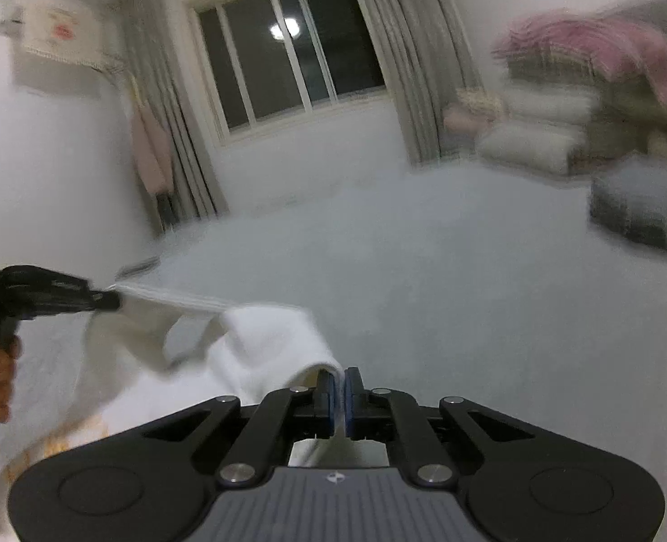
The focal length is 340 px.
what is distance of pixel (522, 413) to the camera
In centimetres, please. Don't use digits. eighteen centimetres
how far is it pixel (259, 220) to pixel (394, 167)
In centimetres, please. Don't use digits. one hundred sixty-one centimetres
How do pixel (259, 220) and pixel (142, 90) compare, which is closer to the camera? pixel (259, 220)
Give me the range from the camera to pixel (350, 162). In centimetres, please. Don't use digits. two hundred thirty-seven centimetres
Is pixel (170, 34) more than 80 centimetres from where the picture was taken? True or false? true
